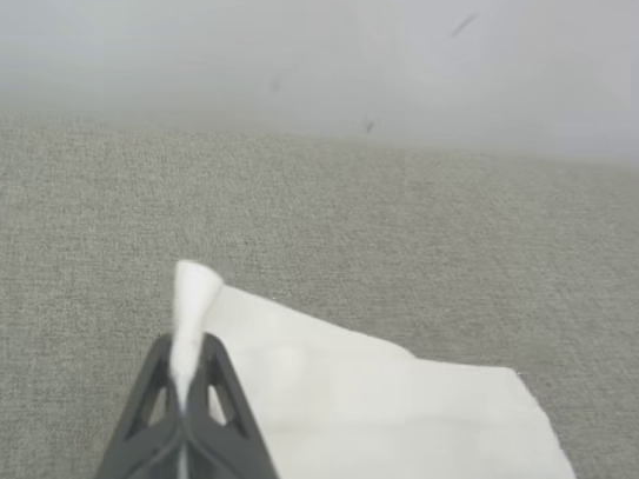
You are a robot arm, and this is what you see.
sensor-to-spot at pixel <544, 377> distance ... 0.23 m
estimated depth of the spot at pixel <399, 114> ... 0.48 m
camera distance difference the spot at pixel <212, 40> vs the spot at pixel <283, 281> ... 0.17 m
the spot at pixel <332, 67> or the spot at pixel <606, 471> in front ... The spot at pixel <606, 471>
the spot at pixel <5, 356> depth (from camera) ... 0.15 m
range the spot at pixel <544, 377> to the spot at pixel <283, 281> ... 0.10 m
